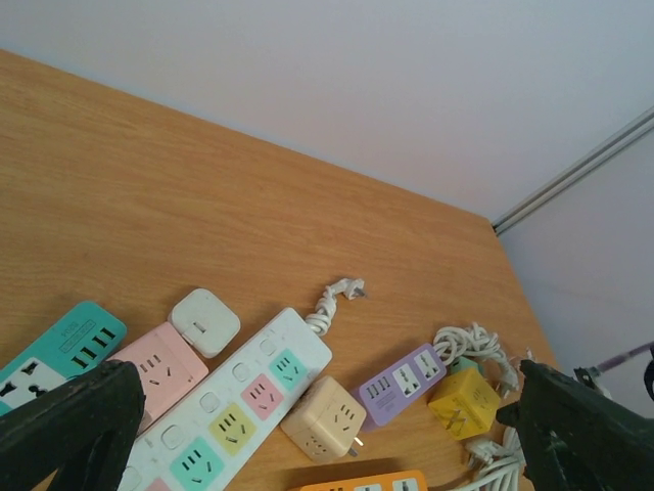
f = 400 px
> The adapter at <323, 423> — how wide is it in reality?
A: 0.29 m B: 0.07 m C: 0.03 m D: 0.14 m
B
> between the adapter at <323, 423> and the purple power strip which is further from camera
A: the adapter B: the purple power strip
B
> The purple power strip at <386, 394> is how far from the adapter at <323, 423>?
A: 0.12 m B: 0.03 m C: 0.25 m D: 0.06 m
A
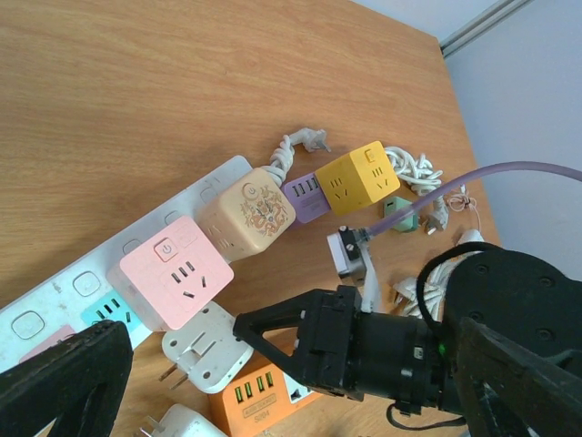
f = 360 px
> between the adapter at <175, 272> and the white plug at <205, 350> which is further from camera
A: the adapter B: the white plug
B
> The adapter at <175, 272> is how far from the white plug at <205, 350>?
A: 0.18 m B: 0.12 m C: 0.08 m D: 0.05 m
C
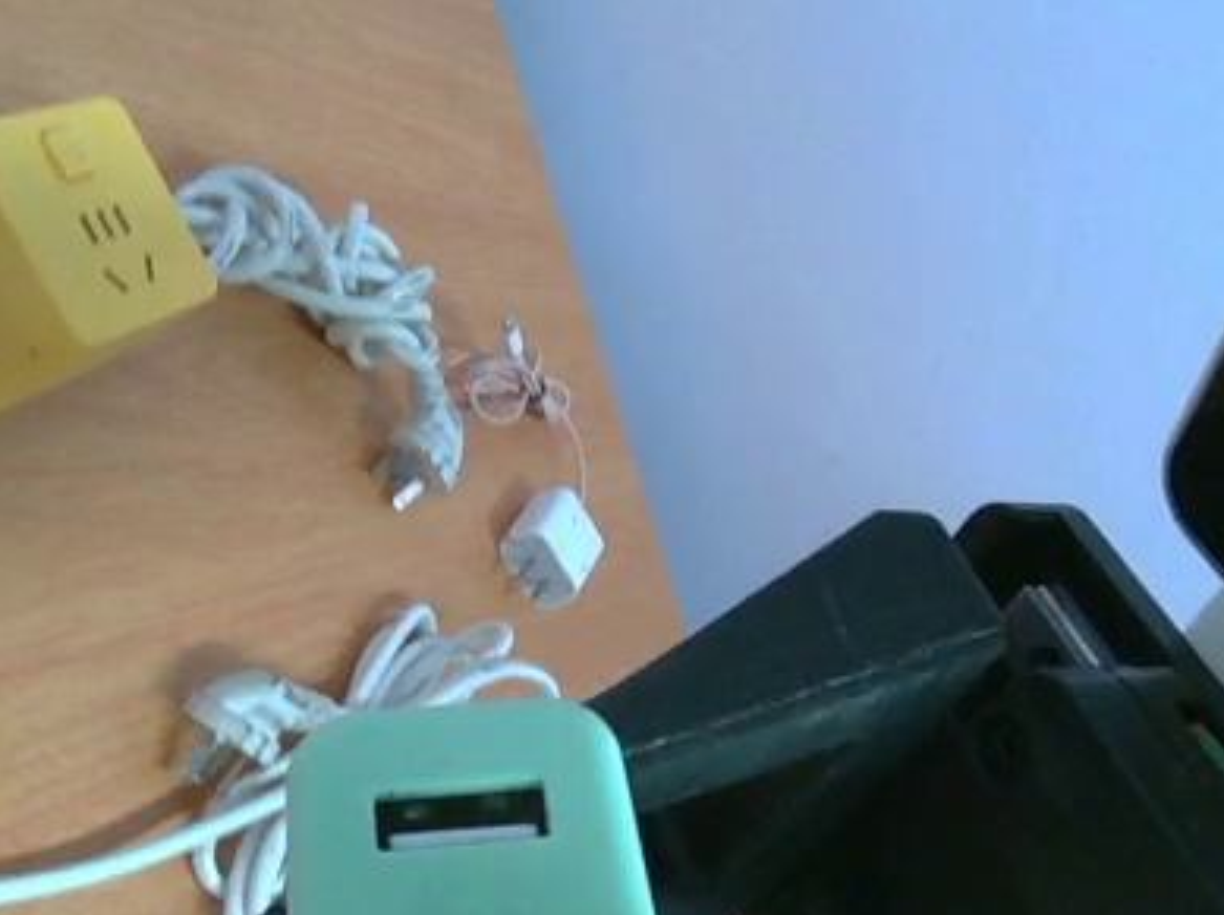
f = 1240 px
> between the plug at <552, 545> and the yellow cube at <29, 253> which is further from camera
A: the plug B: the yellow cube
A
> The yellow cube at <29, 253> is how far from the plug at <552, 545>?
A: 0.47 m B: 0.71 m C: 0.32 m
C
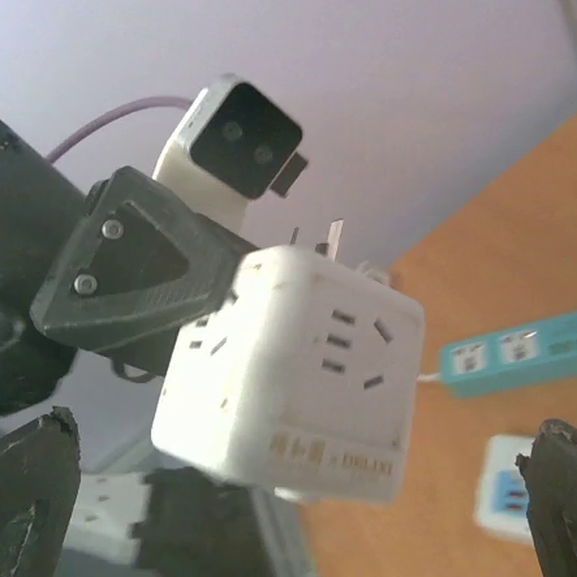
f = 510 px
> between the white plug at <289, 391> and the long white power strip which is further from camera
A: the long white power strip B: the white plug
A
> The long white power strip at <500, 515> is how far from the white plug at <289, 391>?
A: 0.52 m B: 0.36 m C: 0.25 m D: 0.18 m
B
